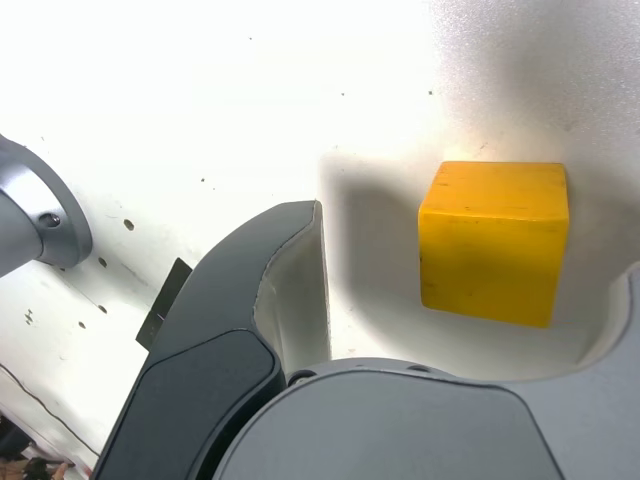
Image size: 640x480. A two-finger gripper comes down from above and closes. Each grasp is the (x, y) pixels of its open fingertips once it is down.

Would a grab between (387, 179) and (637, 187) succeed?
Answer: Yes

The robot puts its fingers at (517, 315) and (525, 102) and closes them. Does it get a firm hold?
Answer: Yes

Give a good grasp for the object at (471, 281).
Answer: [[407, 215], [595, 230]]

